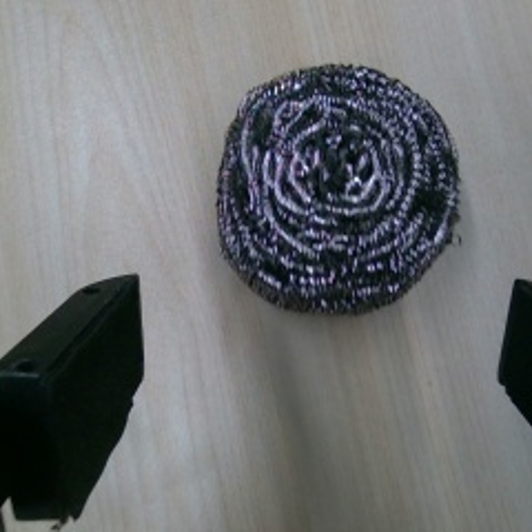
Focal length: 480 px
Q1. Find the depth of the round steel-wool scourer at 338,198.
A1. 11 centimetres

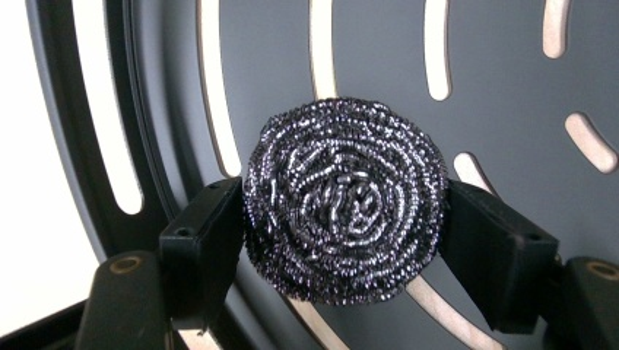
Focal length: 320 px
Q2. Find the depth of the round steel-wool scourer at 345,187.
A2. 7 centimetres

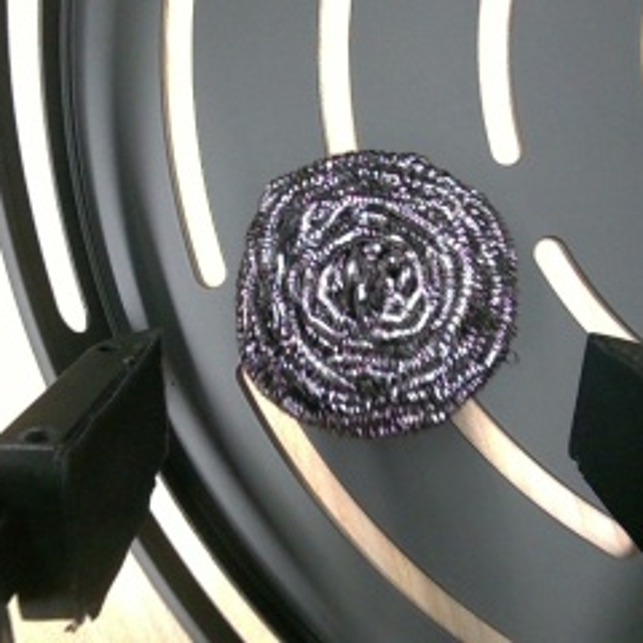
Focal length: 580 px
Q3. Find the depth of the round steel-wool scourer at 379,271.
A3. 11 centimetres

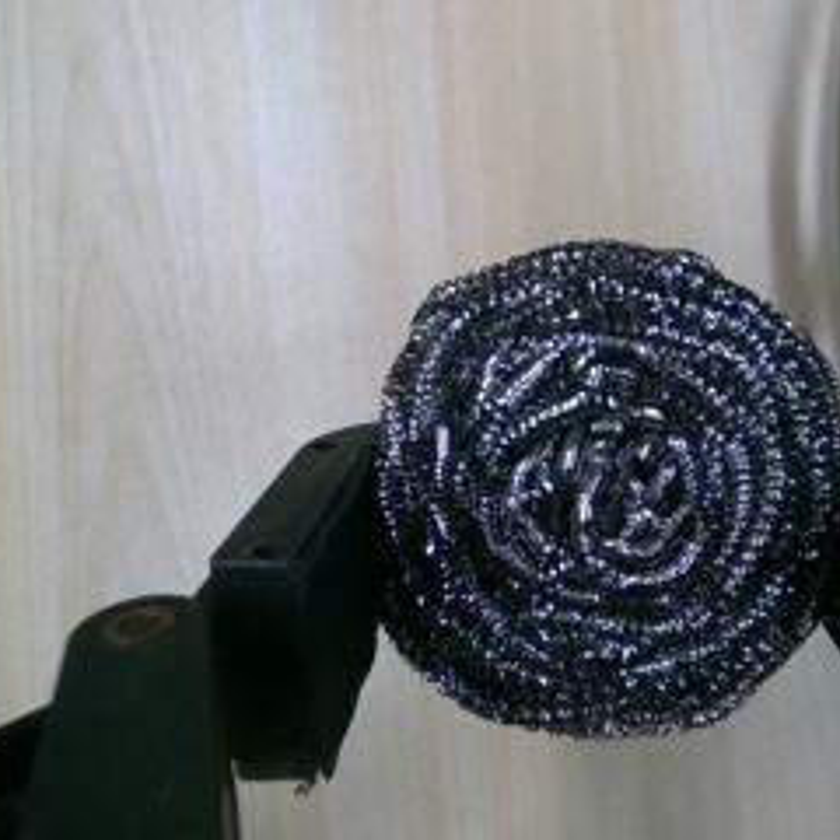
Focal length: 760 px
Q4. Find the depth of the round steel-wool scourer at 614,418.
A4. 7 centimetres

